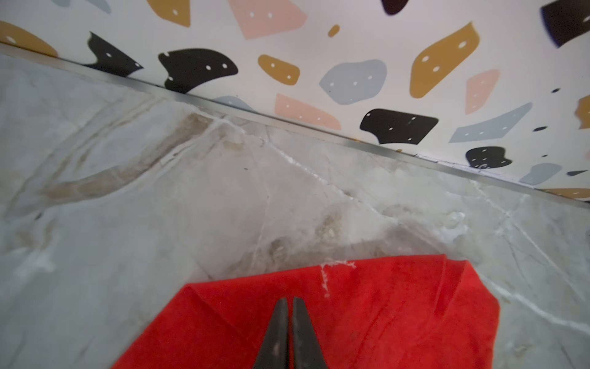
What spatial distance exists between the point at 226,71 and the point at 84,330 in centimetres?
14.3

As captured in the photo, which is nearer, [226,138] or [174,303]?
[174,303]

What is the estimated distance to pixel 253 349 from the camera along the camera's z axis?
91mm

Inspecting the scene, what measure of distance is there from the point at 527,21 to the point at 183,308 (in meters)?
0.204

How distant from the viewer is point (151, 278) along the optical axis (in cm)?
9.5

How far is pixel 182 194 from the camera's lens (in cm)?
11.0

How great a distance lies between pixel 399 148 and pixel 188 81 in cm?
17.2

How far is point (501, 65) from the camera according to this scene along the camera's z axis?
0.393 ft

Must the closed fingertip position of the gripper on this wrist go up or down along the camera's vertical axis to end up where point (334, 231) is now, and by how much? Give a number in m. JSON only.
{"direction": "up", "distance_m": 0.029}

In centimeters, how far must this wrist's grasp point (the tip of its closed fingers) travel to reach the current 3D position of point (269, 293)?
1.2

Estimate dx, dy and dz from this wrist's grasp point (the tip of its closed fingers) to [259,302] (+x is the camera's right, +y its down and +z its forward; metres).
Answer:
(-0.014, -0.003, 0.003)

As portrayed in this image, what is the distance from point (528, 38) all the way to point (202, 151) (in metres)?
0.182

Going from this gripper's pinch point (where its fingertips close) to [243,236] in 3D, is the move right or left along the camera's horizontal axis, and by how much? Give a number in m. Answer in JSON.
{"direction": "left", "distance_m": 0.025}

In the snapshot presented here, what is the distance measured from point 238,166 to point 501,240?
19.9cm

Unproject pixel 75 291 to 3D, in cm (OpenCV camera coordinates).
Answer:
(-9.1, 3.9, 8.7)

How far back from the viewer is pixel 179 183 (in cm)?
11.2

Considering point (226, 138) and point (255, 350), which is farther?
point (226, 138)

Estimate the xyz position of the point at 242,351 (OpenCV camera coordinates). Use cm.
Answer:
(-2.1, 6.4, 9.0)

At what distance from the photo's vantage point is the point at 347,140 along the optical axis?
158mm

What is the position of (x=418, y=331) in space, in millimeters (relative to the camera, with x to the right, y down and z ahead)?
(69, 69, 111)

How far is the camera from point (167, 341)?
8.6cm

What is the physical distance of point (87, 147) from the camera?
4.17 inches

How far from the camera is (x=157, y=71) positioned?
0.454 feet

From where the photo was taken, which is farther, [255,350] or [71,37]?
[71,37]

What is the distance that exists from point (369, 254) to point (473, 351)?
7.4 centimetres
